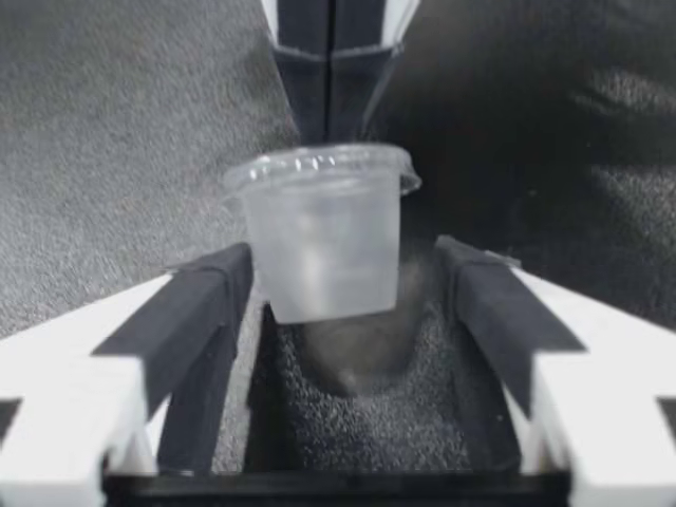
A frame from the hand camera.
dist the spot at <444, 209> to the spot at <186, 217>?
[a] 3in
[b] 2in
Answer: a
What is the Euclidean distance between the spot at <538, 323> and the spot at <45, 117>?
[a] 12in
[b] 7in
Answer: b
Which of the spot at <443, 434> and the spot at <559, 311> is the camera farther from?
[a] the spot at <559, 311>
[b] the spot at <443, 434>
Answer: b
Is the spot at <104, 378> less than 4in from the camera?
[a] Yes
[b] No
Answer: a
